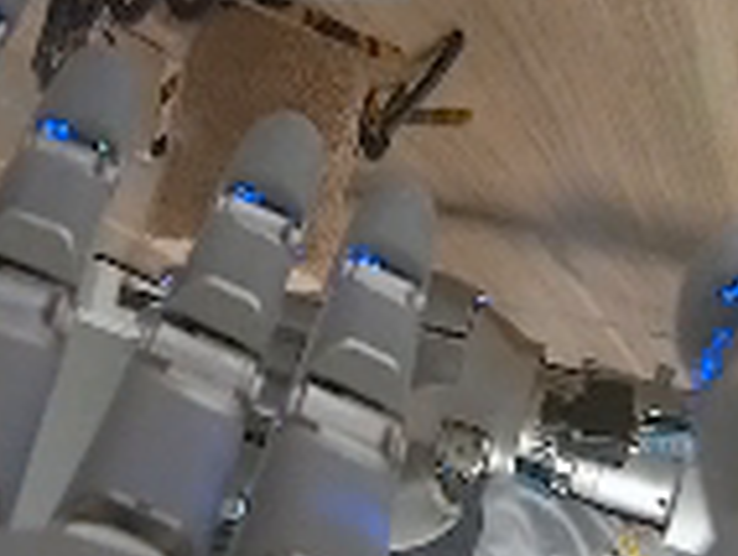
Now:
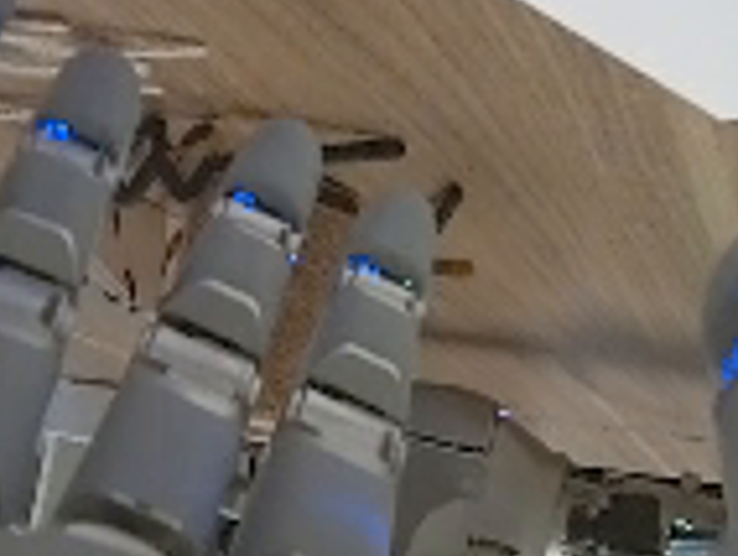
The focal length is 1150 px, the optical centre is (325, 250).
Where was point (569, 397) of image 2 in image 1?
[549, 283]
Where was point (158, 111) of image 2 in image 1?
out of view
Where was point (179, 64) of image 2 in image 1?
out of view
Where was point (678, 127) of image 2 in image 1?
out of view
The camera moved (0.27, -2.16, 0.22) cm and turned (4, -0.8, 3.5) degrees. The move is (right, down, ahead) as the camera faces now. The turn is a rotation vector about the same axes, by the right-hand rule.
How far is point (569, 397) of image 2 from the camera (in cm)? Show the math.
Match in image 1: (549, 283)
Lens distortion: small, but non-square pixels can throw off triangulation
Depth: about 67.4 cm
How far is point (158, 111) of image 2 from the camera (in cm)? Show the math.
Match in image 1: out of view, so can't triangulate
Depth: about 33.9 cm
